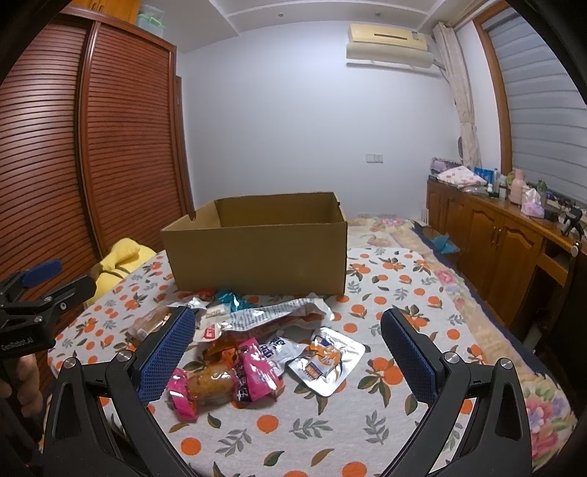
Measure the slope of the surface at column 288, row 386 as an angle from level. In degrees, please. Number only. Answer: 0
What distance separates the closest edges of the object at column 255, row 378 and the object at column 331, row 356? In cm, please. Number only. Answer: 2.2
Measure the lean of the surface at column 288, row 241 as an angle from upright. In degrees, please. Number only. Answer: 1
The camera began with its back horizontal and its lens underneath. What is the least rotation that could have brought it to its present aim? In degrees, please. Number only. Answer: 68
